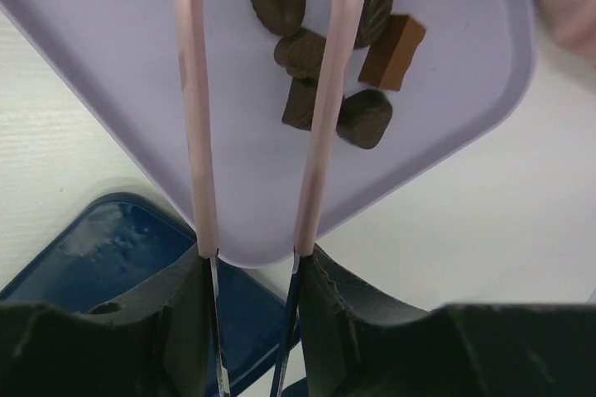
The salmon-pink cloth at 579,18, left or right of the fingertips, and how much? 161 mm to the right
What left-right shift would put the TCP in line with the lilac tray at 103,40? 69 mm to the left
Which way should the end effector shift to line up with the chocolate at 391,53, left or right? right
